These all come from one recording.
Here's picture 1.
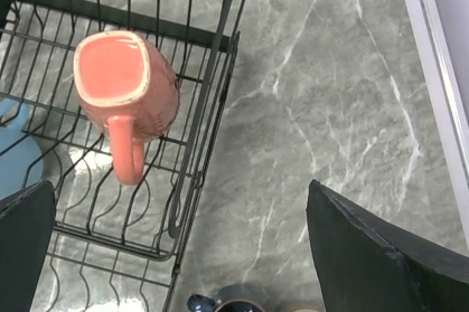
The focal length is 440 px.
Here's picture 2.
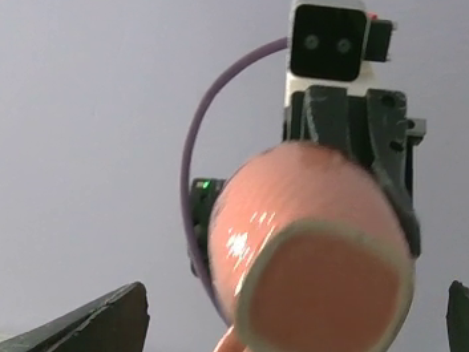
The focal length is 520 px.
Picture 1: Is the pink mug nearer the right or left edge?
left

